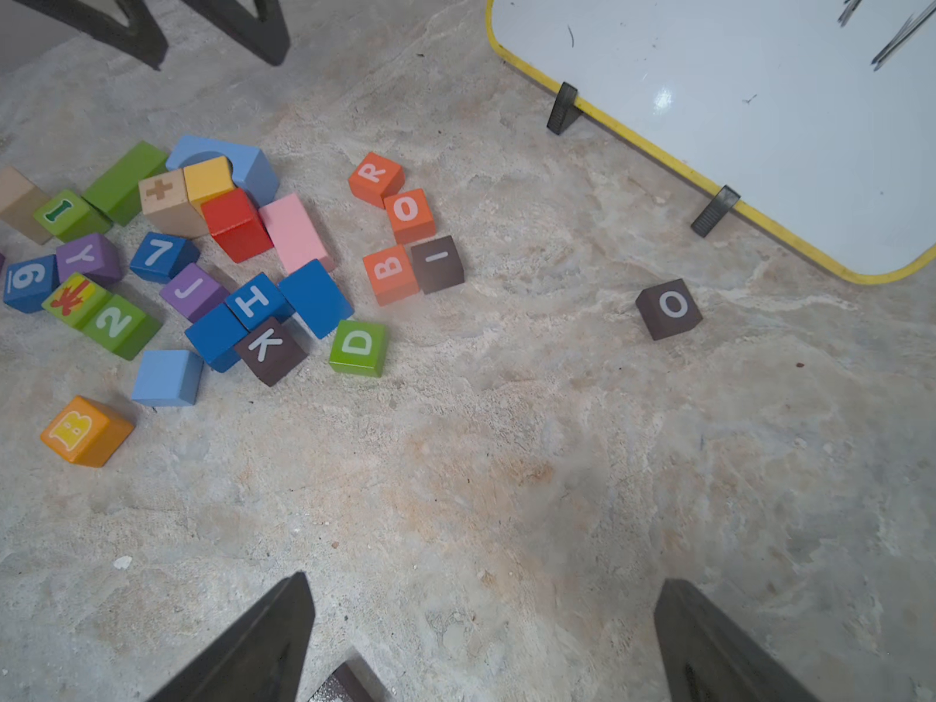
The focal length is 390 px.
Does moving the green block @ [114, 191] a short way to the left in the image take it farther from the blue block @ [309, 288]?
yes

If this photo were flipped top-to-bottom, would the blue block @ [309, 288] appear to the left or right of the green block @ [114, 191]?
right

